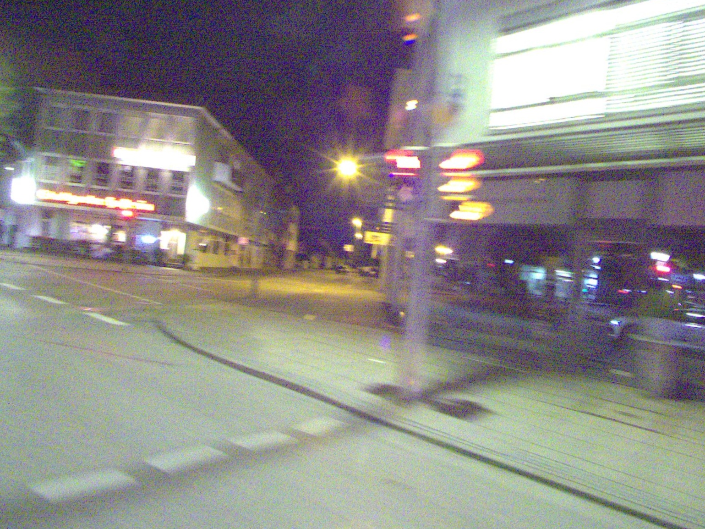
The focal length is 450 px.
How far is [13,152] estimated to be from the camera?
3701 centimetres

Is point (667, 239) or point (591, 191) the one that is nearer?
point (591, 191)

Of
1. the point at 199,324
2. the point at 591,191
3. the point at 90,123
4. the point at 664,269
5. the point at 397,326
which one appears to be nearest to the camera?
the point at 591,191

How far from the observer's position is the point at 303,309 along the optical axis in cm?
1467

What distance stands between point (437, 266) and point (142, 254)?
25122 mm

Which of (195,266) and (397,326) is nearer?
(397,326)

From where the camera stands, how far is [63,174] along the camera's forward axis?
99.0 feet

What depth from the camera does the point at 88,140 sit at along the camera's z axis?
30.3m

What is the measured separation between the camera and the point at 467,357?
841 cm

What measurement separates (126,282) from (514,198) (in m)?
16.6

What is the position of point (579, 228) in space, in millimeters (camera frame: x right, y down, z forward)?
(3958, -590, 7662)

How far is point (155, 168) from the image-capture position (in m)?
30.0

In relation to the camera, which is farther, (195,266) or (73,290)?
(195,266)

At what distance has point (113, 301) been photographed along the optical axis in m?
12.4

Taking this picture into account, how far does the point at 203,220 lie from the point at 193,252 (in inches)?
91.3

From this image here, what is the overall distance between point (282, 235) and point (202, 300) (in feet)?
167

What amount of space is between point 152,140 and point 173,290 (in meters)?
16.3

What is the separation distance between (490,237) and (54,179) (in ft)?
93.8

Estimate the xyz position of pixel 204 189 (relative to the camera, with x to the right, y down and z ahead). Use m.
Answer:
(-10.23, -5.00, 32.19)

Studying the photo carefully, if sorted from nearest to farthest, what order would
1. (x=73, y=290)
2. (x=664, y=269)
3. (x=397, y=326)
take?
(x=397, y=326)
(x=73, y=290)
(x=664, y=269)

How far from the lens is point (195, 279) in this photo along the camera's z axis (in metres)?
25.7

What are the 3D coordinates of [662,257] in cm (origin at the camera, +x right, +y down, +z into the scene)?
(1135, -23, 1592)

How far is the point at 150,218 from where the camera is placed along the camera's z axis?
29.8 m
